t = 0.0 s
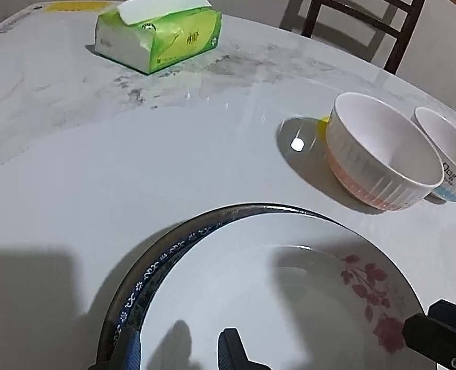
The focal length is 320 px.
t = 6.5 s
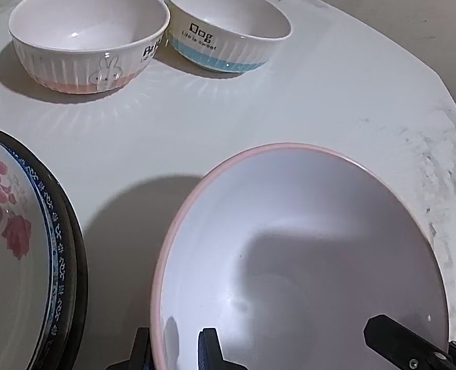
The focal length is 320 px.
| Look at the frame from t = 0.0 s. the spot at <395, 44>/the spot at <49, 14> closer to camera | The spot at <49, 14> |
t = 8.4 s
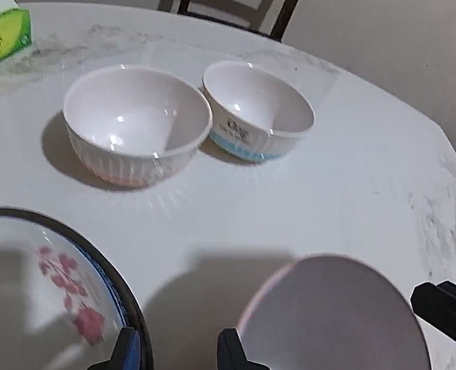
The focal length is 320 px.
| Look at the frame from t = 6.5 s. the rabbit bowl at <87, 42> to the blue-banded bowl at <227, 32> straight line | 118 mm |
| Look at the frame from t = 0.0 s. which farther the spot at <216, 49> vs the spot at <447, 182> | The spot at <216, 49> |
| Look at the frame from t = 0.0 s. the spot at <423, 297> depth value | 222 mm |
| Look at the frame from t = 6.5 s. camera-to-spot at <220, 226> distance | 156 mm |
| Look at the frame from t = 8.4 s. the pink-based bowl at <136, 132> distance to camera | 286 mm |
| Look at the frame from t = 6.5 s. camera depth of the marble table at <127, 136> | 217 mm |
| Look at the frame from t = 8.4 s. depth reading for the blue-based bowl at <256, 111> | 361 mm |
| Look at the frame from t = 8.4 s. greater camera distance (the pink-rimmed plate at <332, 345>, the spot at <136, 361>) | The pink-rimmed plate at <332, 345> |
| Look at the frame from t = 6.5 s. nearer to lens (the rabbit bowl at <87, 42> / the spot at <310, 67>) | The rabbit bowl at <87, 42> |
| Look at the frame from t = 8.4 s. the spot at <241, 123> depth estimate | 264 mm |
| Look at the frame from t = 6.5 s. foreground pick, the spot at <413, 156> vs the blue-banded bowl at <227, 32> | The blue-banded bowl at <227, 32> |
